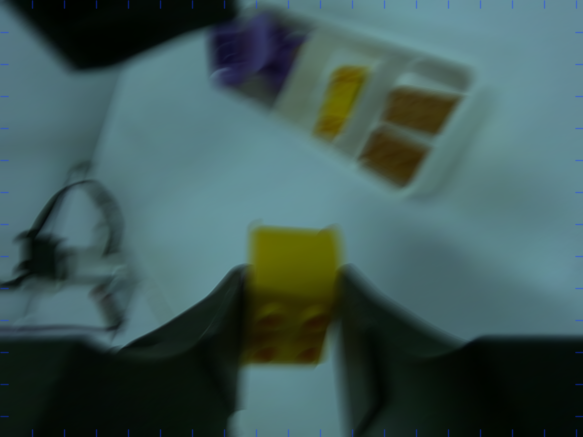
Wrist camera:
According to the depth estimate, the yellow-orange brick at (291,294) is 0.125 m from the camera.
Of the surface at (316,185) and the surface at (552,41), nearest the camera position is the surface at (552,41).
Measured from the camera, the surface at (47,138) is 0.766 m away.
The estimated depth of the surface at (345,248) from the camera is 0.333 m.
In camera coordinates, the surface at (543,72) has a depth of 0.243 m.
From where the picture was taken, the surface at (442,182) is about 0.281 m away.
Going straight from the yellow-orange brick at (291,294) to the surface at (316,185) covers 0.246 m.
